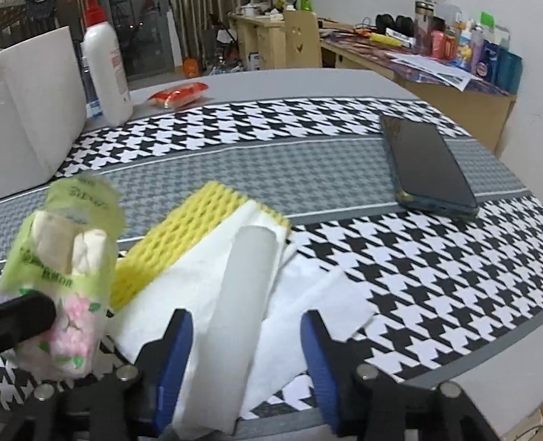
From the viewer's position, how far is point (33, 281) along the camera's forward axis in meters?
0.092

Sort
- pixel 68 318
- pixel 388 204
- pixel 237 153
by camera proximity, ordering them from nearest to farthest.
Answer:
pixel 68 318, pixel 388 204, pixel 237 153

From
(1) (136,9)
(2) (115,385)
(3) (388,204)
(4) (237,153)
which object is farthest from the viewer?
(1) (136,9)

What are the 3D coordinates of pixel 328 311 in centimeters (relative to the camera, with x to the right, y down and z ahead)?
(2.9, 4.6, 14.1)

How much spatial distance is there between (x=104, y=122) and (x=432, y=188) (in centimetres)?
41.4

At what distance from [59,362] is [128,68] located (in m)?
4.158

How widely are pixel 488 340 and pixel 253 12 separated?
285.4cm

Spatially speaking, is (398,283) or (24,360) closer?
(24,360)

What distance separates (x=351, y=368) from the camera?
0.262 ft

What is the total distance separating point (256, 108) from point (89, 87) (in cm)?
26.1

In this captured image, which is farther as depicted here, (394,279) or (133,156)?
(133,156)

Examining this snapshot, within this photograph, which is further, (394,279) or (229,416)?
(394,279)

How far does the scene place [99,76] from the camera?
286mm

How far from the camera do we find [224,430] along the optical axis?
0.100 metres

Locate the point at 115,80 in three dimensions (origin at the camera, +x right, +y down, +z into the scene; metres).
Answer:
(-0.191, -0.182, 0.302)

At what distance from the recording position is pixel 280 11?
2252mm

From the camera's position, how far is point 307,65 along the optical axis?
1.029m

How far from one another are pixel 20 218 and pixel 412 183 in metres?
0.360

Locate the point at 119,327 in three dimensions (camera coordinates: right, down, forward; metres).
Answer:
(-0.082, 0.057, 0.136)

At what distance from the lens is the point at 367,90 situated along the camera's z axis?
1.387 feet

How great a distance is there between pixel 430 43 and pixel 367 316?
115.5 centimetres

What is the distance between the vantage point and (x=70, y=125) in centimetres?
30.1

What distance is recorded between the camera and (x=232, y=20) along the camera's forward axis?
8.906 feet
